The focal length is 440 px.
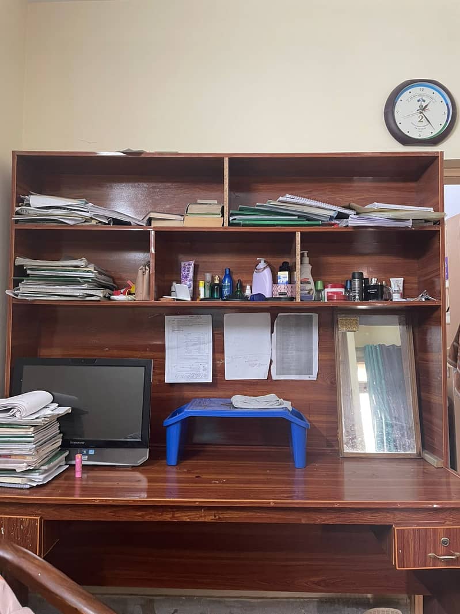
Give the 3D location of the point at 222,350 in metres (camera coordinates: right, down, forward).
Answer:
(-0.03, 0.19, 1.94)

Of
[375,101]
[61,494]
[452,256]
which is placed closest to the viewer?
[61,494]

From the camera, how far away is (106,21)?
2.01 metres

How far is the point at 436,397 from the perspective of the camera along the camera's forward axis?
1709mm

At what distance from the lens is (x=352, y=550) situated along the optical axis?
1855mm

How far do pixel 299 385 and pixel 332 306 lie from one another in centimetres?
43

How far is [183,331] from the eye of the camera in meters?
1.92

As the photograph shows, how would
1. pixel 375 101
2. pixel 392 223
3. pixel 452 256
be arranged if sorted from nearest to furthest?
pixel 392 223 < pixel 375 101 < pixel 452 256

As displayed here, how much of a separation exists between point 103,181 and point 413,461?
176 cm

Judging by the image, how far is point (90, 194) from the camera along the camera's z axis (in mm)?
1952

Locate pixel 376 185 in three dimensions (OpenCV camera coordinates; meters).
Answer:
(0.64, -0.53, 1.92)

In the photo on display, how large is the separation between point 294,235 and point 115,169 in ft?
2.69

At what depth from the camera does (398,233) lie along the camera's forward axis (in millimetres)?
1766

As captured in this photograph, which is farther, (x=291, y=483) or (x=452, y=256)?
(x=452, y=256)

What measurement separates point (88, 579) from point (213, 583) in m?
0.53

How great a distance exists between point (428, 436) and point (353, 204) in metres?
0.99

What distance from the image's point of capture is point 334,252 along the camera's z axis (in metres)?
1.93

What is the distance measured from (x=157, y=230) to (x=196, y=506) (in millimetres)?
998

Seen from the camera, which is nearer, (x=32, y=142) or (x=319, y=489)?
(x=319, y=489)

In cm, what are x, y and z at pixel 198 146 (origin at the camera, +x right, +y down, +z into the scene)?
(-14, -72, 197)

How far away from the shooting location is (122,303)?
66.6 inches

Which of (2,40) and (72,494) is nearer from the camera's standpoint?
(72,494)

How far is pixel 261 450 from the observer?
1.86m
